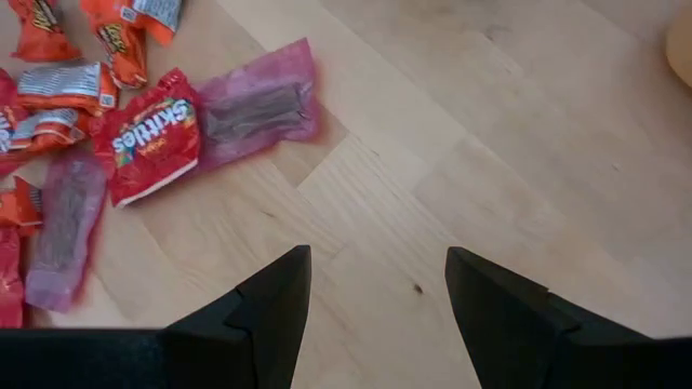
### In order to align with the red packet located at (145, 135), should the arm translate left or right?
Left for the red packet located at (145, 135).

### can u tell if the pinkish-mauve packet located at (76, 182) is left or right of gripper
Left, no doubt.

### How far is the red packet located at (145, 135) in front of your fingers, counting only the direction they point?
Still 5.3 in.

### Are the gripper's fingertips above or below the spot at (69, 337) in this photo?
The gripper's fingertips appear above the spot at (69, 337) in the photo.

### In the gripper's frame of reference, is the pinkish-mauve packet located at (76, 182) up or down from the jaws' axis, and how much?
Go 0.8 in down.

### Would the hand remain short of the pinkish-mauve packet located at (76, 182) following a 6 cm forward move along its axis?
Yep

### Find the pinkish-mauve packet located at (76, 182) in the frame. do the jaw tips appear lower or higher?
The jaw tips are lower in the frame.

